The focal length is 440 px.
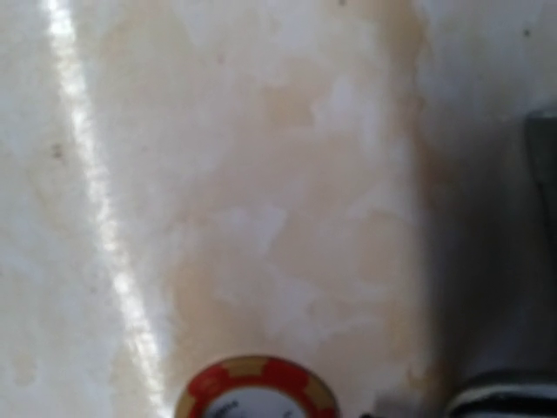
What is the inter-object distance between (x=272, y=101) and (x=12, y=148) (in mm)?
59

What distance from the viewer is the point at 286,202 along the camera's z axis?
9.3 centimetres

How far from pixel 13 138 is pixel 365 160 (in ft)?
0.255

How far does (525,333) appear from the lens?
0.099 metres

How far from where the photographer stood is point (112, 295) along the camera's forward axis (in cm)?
9.6

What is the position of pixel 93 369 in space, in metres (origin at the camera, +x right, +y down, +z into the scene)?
(-0.044, 0.039, 0.099)

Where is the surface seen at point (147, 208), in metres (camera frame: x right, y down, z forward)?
(-0.027, 0.000, 0.093)

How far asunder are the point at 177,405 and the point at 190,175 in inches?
2.18

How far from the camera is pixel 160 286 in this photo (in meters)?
0.096

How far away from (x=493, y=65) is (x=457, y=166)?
0.078 ft

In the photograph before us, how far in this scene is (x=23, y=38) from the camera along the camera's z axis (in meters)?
0.087

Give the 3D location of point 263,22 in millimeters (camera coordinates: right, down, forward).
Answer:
(-2, -38, 87)

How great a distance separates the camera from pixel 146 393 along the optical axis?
0.100 meters

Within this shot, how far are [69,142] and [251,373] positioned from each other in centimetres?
6.5

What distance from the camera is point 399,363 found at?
0.100 meters

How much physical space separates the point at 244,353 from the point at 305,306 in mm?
18

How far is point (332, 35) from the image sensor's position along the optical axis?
8.7 cm

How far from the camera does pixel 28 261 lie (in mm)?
95
